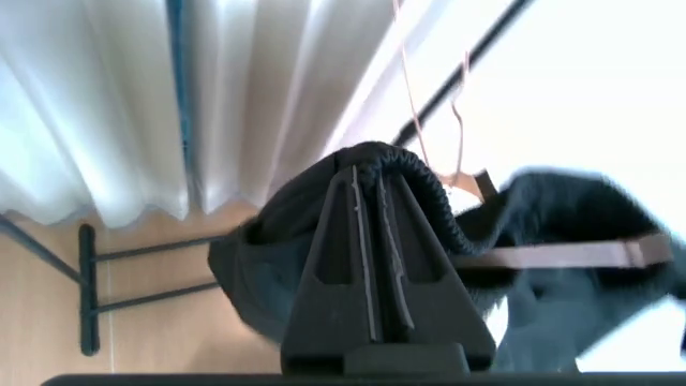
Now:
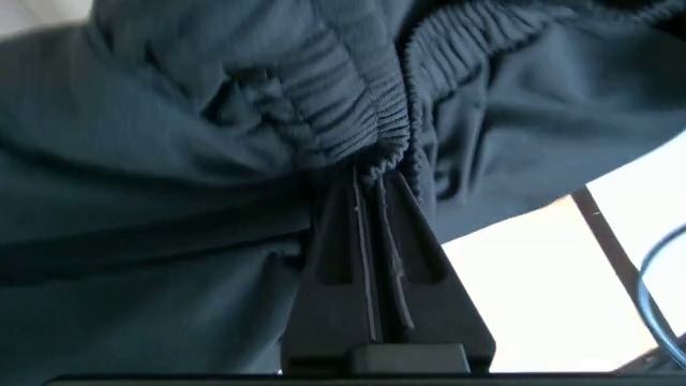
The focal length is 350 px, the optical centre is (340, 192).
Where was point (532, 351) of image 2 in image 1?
out of view
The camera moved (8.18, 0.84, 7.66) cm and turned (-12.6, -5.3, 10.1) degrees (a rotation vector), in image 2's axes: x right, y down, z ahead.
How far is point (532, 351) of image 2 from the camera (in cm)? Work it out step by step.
Same point in image 1: out of view, so can't triangulate
Estimated depth ≈ 121.9 cm
